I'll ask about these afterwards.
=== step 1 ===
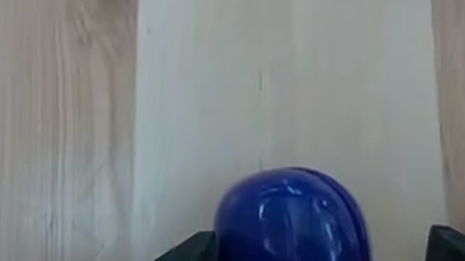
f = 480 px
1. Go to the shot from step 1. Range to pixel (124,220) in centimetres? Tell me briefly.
The range from the camera to pixel (124,220) is 13 cm.
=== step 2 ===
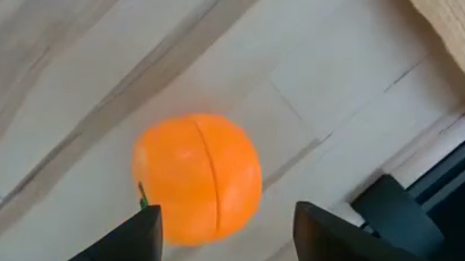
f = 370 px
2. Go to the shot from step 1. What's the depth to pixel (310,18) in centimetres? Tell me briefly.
The depth at pixel (310,18) is 14 cm.
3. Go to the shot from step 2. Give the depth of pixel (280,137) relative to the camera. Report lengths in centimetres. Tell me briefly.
Looking through the camera, pixel (280,137) is about 18 cm away.
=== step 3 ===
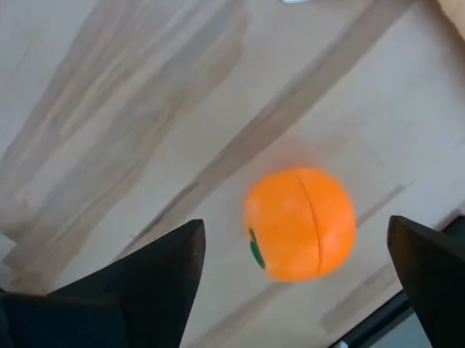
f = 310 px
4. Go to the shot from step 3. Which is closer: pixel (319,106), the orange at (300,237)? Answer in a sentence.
For pixel (319,106) versus the orange at (300,237), closer to the camera is the orange at (300,237).
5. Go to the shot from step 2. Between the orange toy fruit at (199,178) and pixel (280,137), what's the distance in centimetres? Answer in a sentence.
As the crow flies, the orange toy fruit at (199,178) to pixel (280,137) is 7 cm.
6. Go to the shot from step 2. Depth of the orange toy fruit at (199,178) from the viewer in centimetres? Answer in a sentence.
The depth of the orange toy fruit at (199,178) is 13 cm.
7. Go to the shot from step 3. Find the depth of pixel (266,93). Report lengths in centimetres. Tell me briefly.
The depth of pixel (266,93) is 16 cm.
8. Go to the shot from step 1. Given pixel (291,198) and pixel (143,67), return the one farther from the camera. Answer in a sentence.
Between pixel (291,198) and pixel (143,67), the object deeper in the scene is pixel (143,67).
